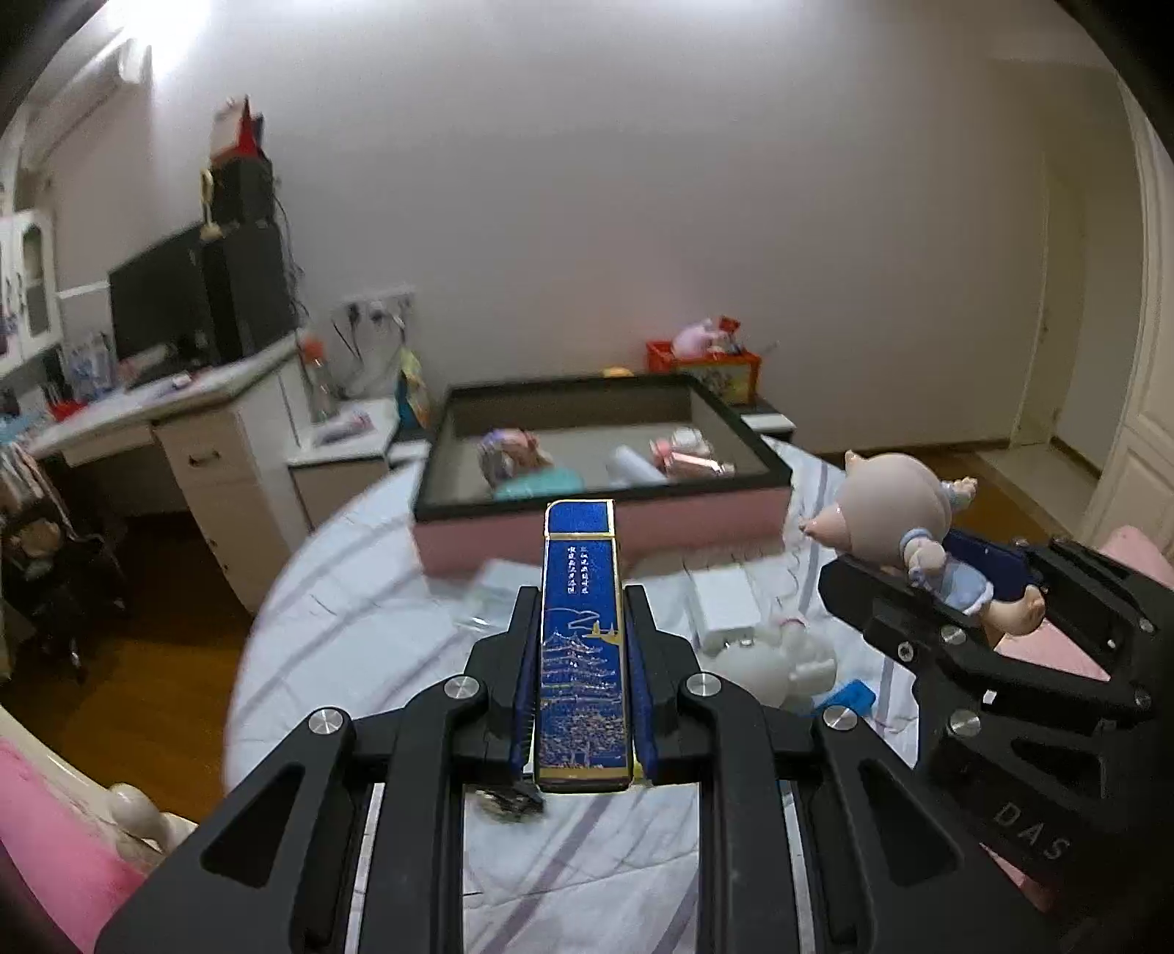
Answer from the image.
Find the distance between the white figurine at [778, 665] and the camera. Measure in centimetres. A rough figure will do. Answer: 19 cm
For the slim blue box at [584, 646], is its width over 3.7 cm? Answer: No
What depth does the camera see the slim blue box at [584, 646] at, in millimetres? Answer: 98 mm
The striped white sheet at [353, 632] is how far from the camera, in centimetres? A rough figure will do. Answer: 26 cm
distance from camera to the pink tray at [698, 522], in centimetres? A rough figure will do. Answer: 32 cm
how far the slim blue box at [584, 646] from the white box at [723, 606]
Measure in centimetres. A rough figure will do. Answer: 18 cm
